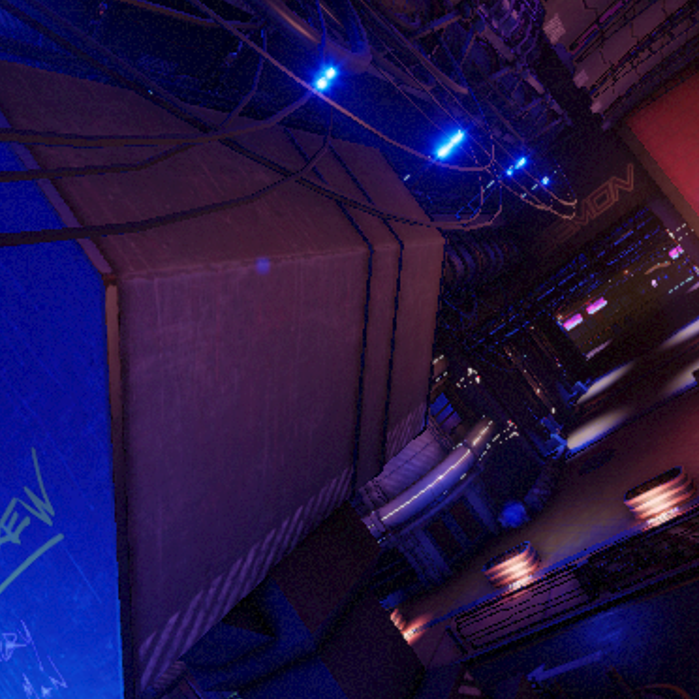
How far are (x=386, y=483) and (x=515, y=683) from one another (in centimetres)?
1795

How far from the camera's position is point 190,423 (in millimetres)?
6928

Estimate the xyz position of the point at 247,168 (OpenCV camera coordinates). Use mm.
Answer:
(-1471, -2619, 8910)

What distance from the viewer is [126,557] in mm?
6253

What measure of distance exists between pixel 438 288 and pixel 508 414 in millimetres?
23497

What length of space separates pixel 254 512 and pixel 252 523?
168mm

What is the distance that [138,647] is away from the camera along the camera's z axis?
6756 millimetres

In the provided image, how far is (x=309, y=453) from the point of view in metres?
9.77

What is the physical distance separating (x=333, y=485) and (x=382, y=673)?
331 cm

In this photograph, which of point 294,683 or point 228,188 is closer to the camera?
point 228,188

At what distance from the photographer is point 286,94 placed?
20895 millimetres

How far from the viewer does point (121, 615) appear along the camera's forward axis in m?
6.32

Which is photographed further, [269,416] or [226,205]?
[269,416]

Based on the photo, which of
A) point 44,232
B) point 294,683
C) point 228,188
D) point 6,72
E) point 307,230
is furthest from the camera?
point 294,683

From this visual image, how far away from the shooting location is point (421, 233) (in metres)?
13.2

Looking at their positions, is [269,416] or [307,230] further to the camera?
[307,230]

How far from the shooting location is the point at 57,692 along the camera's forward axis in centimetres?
714

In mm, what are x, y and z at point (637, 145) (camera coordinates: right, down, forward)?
(12807, -8981, 26537)

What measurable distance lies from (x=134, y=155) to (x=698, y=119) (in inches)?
1040

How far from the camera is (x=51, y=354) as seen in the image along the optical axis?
19.4 ft

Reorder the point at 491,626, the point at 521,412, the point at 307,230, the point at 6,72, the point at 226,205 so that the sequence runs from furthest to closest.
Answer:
the point at 521,412 → the point at 491,626 → the point at 307,230 → the point at 6,72 → the point at 226,205

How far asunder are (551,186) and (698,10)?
14104mm

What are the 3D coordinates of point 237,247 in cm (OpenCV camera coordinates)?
(-135, -124, 745)
